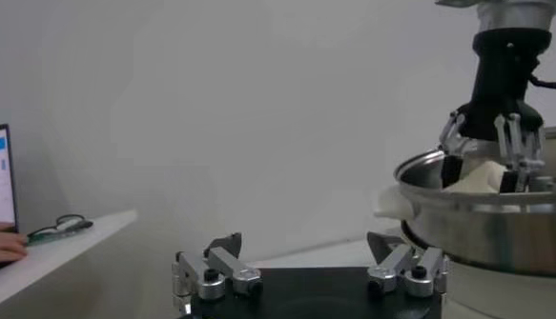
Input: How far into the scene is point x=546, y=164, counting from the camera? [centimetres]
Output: 43.9 centimetres
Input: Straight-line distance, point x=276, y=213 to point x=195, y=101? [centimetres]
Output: 33.3 centimetres
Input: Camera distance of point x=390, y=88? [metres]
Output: 0.710 metres
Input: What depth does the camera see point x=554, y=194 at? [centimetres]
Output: 23.5 centimetres
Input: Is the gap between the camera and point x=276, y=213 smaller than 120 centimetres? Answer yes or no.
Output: yes
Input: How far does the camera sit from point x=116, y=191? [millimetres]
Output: 801 millimetres
